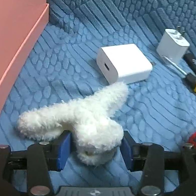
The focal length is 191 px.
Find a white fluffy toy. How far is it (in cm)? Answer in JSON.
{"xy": [81, 118], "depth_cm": 14.8}
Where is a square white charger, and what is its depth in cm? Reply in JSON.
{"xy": [123, 66], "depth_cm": 21.7}
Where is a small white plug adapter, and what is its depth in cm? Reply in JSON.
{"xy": [173, 44], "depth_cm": 26.1}
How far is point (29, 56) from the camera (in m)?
0.233
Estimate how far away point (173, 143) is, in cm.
19.4
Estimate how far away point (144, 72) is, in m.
0.226
